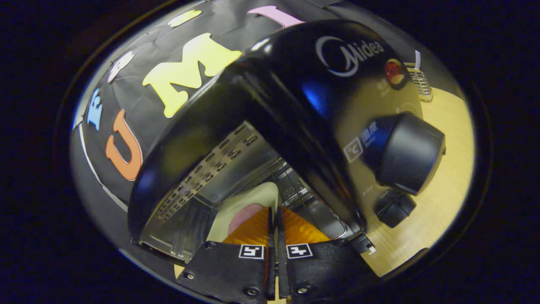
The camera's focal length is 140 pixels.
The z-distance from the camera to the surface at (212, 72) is 0.32 m.
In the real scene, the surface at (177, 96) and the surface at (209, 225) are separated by 0.44 m, point to point.
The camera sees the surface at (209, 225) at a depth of 0.23 m.
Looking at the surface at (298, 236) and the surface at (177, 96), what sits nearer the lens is the surface at (298, 236).
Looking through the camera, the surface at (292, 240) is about 0.08 m away.
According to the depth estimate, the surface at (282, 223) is 0.11 m from the camera.
